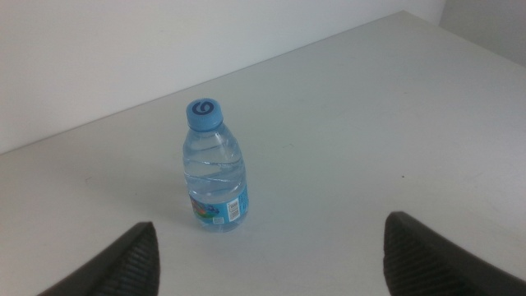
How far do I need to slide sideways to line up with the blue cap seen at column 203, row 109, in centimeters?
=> left by 5.7
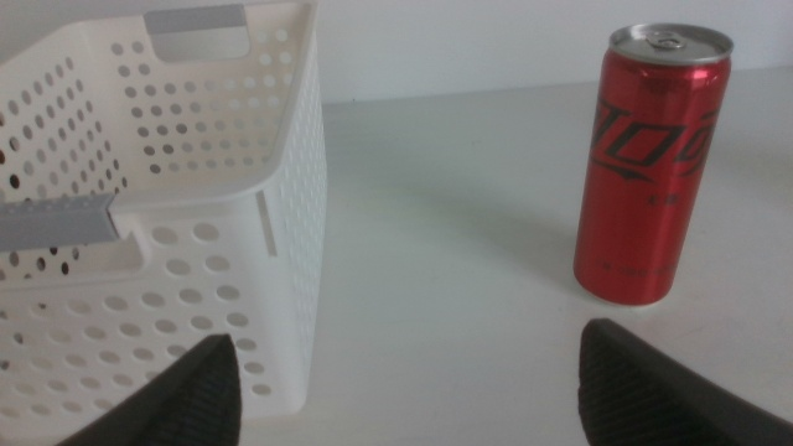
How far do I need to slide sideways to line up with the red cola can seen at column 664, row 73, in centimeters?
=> right by 11.1
